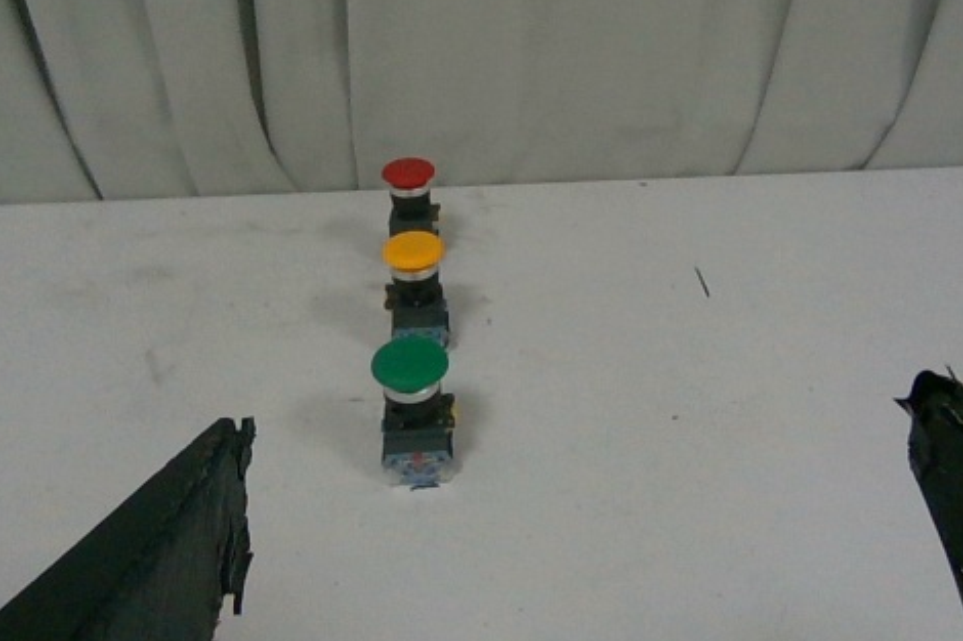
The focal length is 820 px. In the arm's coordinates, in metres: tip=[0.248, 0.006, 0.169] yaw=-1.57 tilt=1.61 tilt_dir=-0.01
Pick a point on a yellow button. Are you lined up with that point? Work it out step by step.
Yellow button: pixel (414, 283)
Going straight down, the gripper lands: below the image
Offset right in the image: about -0.054 m
Offset up in the image: about 0.347 m
Image right, in the arm's axes = (cos(yaw), sin(yaw)) = (cos(-1.57), sin(-1.57)) = (0.001, -1.000)
Image up, in the arm's axes = (-sin(yaw), cos(yaw)) = (1.000, 0.001)
Move = offset right * image right + offset up * image up = -0.054 * (0.001, -1.000) + 0.347 * (1.000, 0.001) = (0.347, 0.054) m
New position = tip + move = (0.248, 0.006) + (0.347, 0.054) = (0.595, 0.060) m
Length of the move = sqrt(0.347^2 + 0.054^2) = 0.351 m
Lined up (within 0.02 m)? 0.351 >= 0.02, so no
